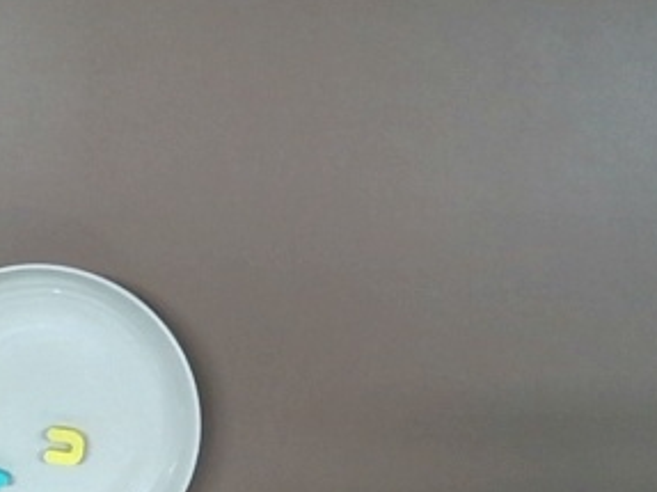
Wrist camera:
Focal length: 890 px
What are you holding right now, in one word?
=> Nothing
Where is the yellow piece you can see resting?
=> On the round plate
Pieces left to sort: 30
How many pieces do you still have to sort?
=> I still have 30 pieces to sort.
Measure the straight-line distance from pixel 555,223 to the beige plate seen at 111,332.
=> roughly 0.288m
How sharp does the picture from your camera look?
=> The picture is slightly soft and grainy.
